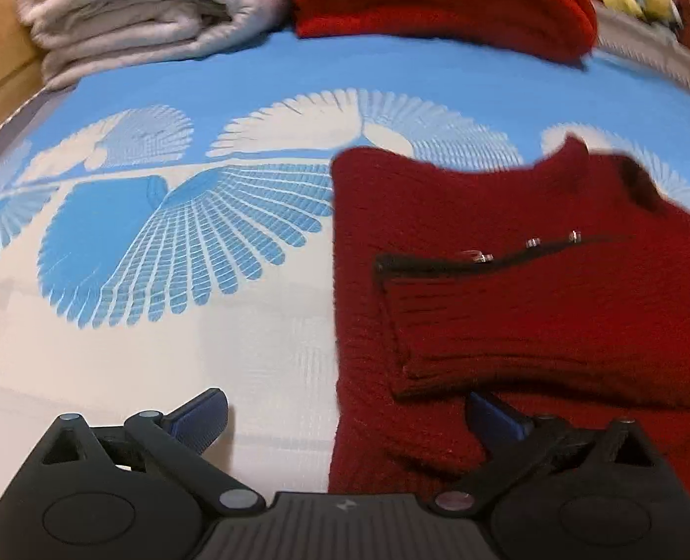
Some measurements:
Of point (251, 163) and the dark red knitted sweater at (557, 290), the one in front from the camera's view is the dark red knitted sweater at (557, 290).
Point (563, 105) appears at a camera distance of 39.3 cm.
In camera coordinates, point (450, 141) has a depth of 30.5 cm.
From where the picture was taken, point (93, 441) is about 7.0 cm away.
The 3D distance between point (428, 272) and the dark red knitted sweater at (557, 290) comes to 6.8 cm.
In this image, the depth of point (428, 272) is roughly 15.9 cm.
